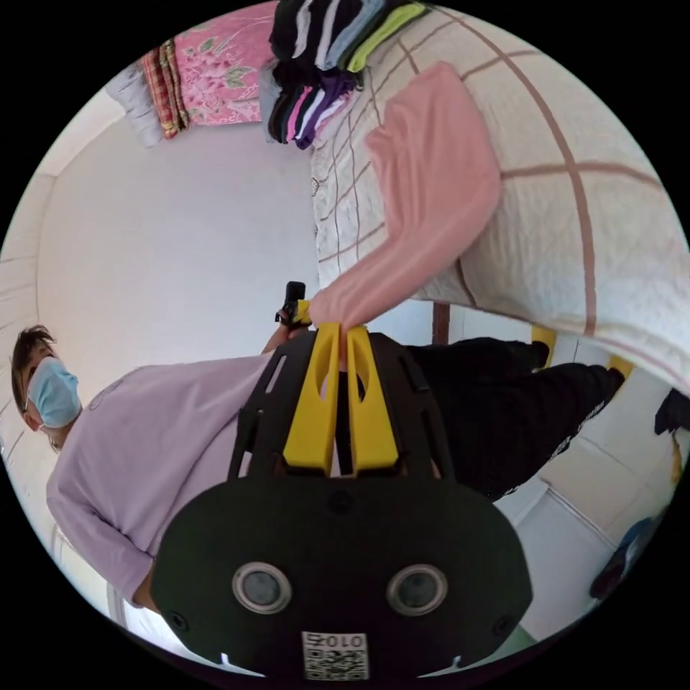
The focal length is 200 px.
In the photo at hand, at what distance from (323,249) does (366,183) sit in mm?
403

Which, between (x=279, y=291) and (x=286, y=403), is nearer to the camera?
(x=286, y=403)

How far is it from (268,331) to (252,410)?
833 millimetres

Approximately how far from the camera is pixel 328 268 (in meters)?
0.750

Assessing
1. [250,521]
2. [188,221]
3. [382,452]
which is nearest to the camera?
[250,521]

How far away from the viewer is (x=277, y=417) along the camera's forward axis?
2.76 inches

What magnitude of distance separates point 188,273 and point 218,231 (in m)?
0.214

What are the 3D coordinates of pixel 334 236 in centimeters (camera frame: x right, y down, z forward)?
(-4.3, -41.9, 66.1)

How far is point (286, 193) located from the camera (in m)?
0.693

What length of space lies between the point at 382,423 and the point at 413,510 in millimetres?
33

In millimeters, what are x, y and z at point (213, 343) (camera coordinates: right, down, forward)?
(-577, -34, 769)

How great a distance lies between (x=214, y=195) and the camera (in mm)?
585

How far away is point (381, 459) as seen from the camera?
2.37 inches

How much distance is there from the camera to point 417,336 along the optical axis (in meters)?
1.005

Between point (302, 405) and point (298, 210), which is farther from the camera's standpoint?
point (298, 210)

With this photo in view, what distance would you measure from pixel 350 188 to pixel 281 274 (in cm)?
45.7

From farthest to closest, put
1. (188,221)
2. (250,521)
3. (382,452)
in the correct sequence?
(188,221)
(382,452)
(250,521)

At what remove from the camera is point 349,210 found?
513 millimetres

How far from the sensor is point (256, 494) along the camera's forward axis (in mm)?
45

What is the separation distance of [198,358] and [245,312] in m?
0.302

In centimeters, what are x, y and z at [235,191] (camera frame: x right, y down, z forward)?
(-46.9, -67.6, 61.3)

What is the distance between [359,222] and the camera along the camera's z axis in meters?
0.472

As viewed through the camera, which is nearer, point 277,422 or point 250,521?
point 250,521
